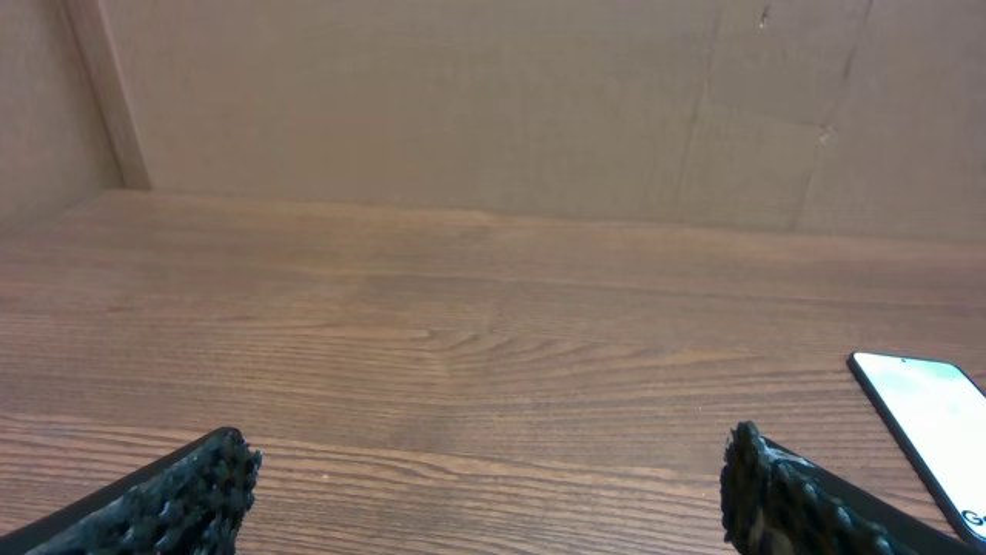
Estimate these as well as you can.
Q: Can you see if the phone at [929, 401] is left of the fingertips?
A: No.
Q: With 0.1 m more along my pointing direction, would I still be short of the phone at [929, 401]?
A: Yes.
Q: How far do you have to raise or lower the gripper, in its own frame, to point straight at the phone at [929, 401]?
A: 0.153 m down.
